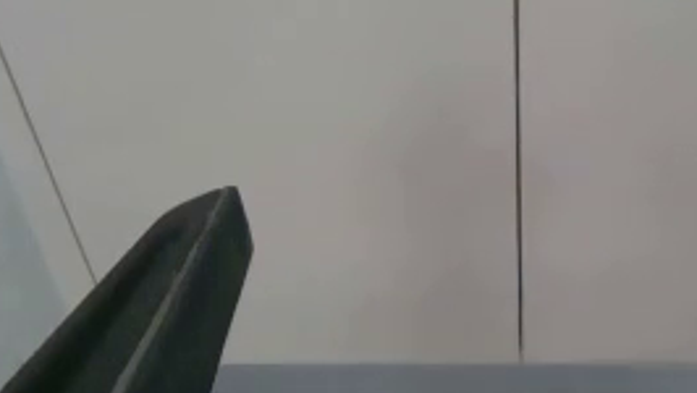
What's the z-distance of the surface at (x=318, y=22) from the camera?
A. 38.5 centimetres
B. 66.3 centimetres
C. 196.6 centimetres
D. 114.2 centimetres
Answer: B. 66.3 centimetres
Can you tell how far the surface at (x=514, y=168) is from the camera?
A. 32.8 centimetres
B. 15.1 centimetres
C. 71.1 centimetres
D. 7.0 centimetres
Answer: C. 71.1 centimetres
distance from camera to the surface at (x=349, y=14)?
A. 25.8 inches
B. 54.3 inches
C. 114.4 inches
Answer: A. 25.8 inches
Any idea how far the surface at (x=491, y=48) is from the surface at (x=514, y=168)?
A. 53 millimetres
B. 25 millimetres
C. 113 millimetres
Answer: C. 113 millimetres
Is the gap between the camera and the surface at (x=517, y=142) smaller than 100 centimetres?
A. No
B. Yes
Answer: B. Yes
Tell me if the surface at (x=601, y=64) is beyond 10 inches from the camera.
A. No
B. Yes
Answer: B. Yes
